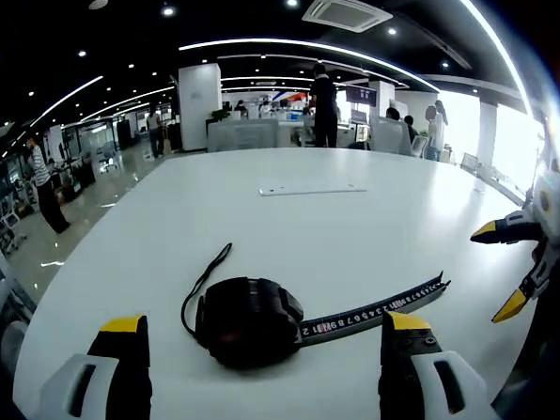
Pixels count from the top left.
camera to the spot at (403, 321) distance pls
0.077m
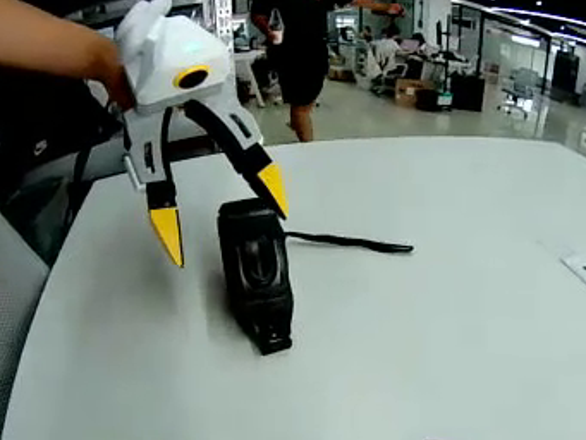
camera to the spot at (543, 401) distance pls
0.196m
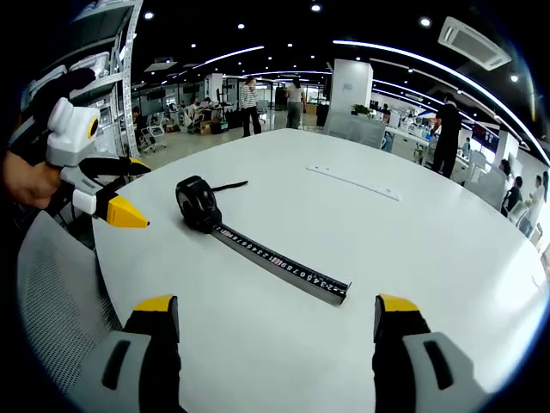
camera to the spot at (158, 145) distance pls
3.579m
